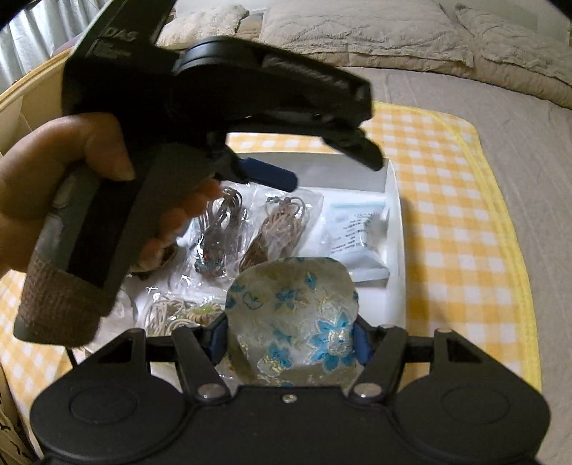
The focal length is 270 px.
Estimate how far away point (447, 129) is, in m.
0.397
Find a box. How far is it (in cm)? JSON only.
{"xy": [397, 250], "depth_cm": 21.9}
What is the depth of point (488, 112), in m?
0.444
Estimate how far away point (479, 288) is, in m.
0.220
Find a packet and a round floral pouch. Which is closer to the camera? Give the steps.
Packet: at (358, 236), depth ≈ 24.6 cm
Round floral pouch: at (293, 322), depth ≈ 11.3 cm
Comparison: 11.3 < 24.6
Closer to the camera: round floral pouch
